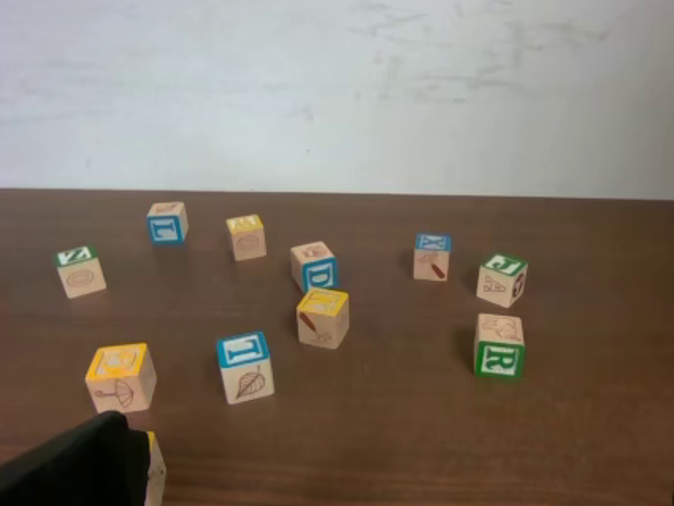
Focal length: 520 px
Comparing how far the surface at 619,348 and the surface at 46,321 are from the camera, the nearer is the surface at 619,348.
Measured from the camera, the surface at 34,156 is 65cm away.
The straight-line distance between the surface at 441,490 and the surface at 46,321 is 33cm.
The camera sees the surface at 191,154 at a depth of 63cm.
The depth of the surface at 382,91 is 57cm.
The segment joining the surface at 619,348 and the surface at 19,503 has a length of 39cm.
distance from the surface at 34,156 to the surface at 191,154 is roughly 19cm
